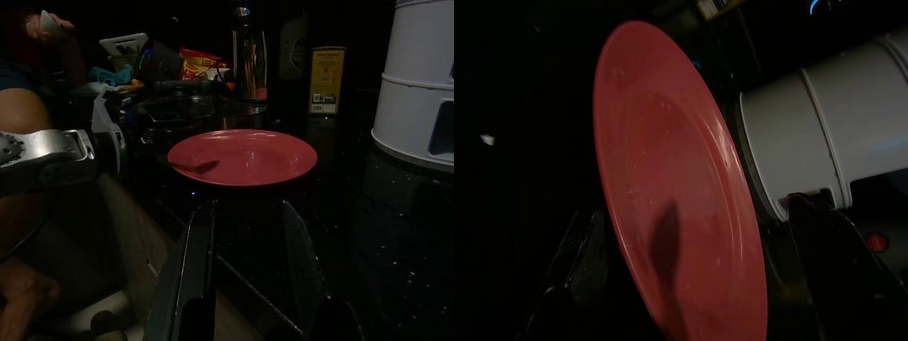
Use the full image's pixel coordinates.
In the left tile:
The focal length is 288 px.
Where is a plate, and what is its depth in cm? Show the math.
Pixel: (241, 157)
Opposite edges: (167, 158), (317, 158)
Size in pixels = 317 - 167 = 150 px
True size ≈ 21.0 cm
Distance = focal length * true size / size in pixels = 288 * 21.0 / 150 = 40.3 cm
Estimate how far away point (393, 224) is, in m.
0.280
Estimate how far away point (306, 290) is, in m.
0.076
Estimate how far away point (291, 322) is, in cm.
18.9
